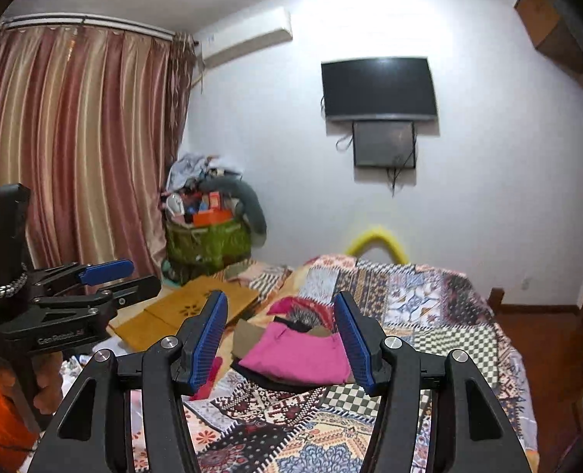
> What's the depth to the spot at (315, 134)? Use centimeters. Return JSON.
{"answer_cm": 152.5}
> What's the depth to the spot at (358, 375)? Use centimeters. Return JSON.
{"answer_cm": 8.0}
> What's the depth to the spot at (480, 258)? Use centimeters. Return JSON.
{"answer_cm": 123.7}
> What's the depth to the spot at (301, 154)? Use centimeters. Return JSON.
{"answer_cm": 161.0}
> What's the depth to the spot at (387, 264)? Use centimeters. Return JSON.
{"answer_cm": 86.4}
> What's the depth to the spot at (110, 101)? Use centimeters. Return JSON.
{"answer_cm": 115.7}
